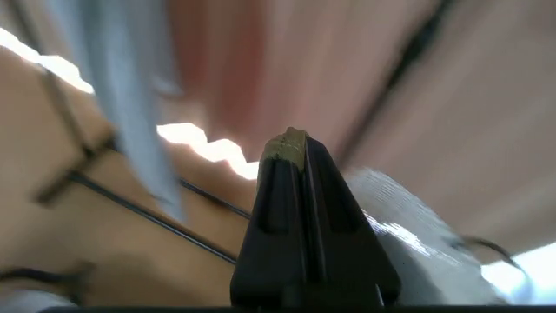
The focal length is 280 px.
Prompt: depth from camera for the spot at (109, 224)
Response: 85.8 centimeters

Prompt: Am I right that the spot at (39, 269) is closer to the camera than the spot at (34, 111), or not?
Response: Yes

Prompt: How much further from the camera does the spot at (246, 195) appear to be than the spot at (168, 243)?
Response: 15.0 centimeters

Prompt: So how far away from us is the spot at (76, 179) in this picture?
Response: 91.1 centimeters

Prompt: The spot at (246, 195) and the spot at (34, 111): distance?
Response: 84.8 centimeters

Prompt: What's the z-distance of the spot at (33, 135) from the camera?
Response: 96.9 centimeters

